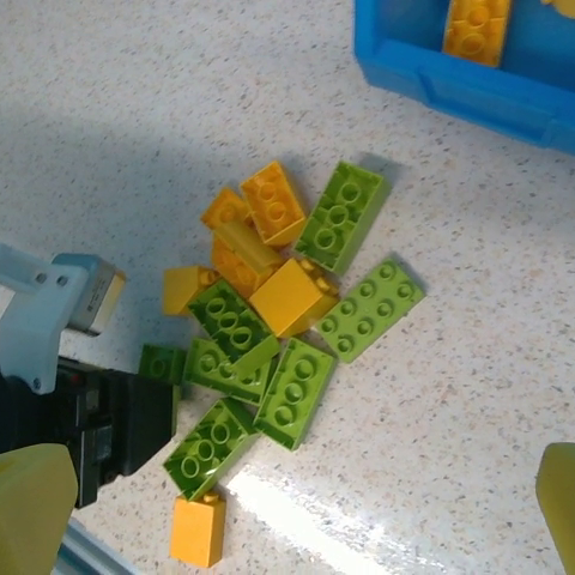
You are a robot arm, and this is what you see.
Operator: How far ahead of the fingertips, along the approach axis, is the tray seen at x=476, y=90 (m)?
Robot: 0.184 m.
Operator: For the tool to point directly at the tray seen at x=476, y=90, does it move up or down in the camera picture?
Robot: Up.
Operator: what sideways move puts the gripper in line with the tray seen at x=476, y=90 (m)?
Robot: 0.087 m to the right.
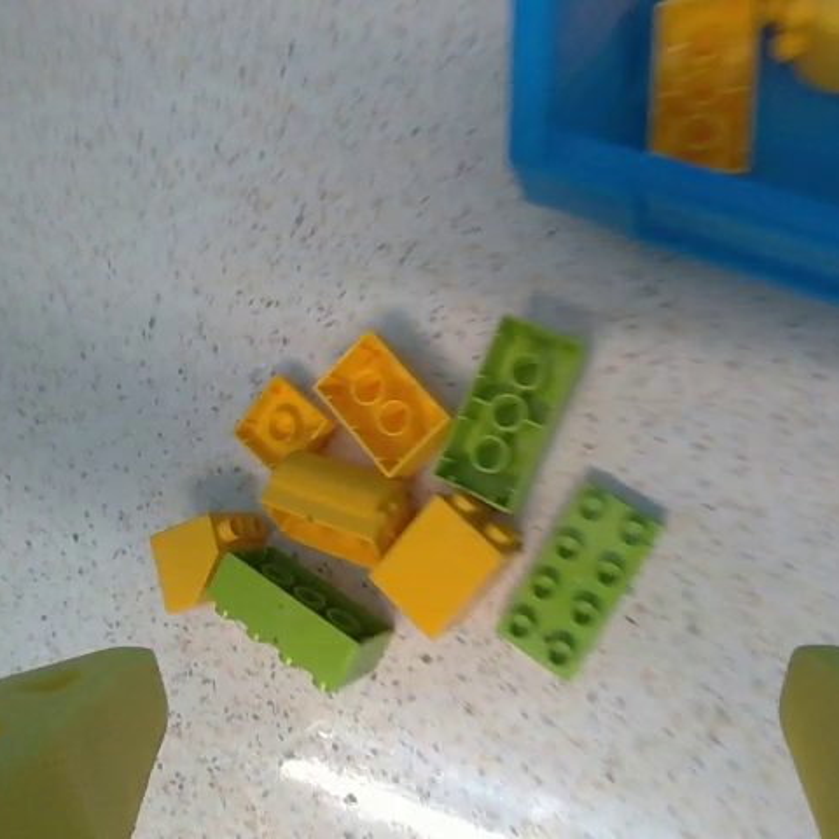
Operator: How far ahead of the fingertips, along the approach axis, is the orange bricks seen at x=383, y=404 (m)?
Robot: 0.163 m.
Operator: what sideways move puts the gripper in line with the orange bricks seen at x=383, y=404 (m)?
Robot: 0.031 m to the left.
